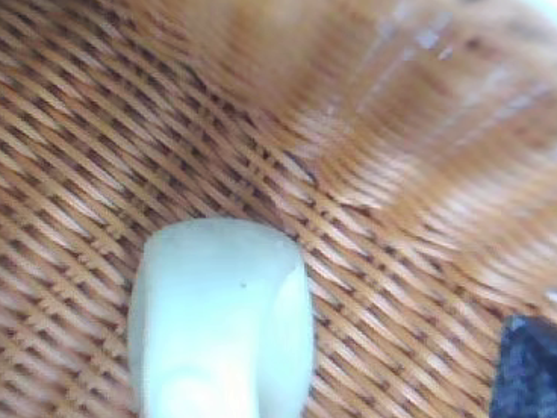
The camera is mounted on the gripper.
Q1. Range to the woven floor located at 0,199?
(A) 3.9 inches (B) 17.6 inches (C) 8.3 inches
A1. C

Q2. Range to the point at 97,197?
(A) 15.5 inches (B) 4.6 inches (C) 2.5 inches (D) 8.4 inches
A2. D

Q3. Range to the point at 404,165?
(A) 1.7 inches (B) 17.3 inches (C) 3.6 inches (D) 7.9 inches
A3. D

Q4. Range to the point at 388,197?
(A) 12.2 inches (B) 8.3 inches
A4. B

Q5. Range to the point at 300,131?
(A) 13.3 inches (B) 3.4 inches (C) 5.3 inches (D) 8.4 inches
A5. D

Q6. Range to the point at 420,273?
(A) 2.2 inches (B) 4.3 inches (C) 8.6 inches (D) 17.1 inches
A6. C

